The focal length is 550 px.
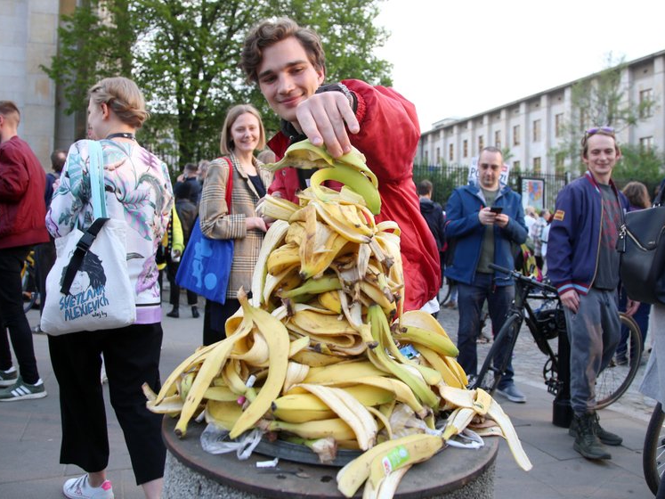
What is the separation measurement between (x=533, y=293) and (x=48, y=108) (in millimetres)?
13130

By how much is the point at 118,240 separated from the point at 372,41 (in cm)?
2111

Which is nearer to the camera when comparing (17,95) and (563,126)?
(17,95)

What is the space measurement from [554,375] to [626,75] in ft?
135

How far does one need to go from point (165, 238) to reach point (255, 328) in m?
4.33

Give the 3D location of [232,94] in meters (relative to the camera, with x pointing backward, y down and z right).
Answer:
(-19.30, -5.42, -3.50)

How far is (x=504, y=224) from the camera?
15.9 ft

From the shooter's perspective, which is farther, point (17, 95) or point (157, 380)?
point (17, 95)

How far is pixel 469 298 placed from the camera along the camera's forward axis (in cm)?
483

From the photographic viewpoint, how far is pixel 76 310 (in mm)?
2334

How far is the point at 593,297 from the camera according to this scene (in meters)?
3.88

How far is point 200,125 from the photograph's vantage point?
759 inches

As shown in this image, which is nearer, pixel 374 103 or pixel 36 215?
pixel 374 103

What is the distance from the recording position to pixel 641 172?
31.4 meters

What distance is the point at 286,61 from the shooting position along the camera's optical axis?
6.05 feet

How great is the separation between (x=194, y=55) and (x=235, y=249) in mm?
16494

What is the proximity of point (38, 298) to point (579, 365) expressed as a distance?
7659 mm

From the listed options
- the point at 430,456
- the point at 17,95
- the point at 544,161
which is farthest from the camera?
the point at 544,161

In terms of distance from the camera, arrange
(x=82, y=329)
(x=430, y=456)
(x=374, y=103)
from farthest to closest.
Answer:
1. (x=82, y=329)
2. (x=374, y=103)
3. (x=430, y=456)

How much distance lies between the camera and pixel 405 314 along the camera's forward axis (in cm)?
166

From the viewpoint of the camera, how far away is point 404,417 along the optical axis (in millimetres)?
1339

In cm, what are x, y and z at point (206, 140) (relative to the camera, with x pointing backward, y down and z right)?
(-1937, -385, -443)

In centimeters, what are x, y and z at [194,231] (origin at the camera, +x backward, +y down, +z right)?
(-390, -13, -98)
